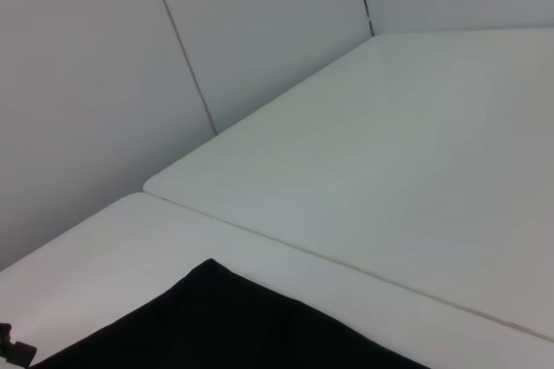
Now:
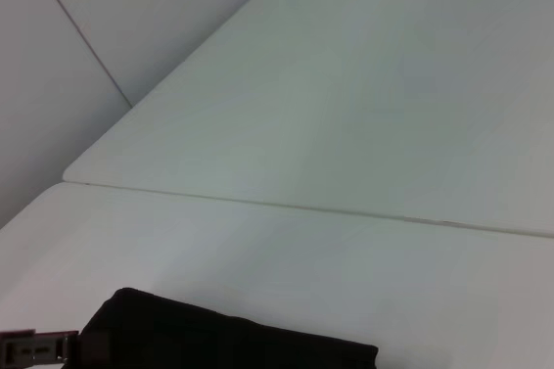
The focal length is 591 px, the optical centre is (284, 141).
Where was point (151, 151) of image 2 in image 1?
[228, 181]
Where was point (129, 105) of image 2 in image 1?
[215, 131]
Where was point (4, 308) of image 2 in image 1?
[69, 301]
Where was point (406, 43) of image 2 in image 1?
[498, 132]
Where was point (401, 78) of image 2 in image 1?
[488, 167]
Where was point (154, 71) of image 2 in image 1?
[243, 104]
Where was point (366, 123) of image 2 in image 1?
[445, 204]
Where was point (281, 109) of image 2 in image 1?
[361, 169]
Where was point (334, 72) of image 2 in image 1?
[419, 145]
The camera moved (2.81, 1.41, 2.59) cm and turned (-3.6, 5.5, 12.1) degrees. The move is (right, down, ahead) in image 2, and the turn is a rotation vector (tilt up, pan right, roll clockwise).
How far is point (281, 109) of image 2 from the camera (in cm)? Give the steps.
In image 1: (361, 169)
Lens distortion: small
Without the rotation = (361, 169) rotated by (3.6, -5.5, -12.1) degrees = (304, 121)
Shift in x = 304 - 281 = 23 px
Pixels from centre = 304 - 284 = 20 px
Depth = (focal length · move right - pixels from centre · move ahead) / shift = (591 · 2.81 - 20 · 2.59) / 23 = (1660.71 - 51.8) / 23 = 1608.91 / 23 = 70.0 cm
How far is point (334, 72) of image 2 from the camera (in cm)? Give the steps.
In image 1: (419, 145)
Lens distortion: small
Without the rotation = (419, 145) rotated by (3.6, -5.5, -12.1) degrees = (355, 86)
Shift in x = 355 - 334 = 21 px
Pixels from centre = 355 - 284 = 71 px
Depth = (focal length · move right - pixels from centre · move ahead) / shift = (591 · 2.81 - 71 · 2.59) / 21 = (1660.71 - 183.89) / 21 = 1476.82 / 21 = 70.3 cm
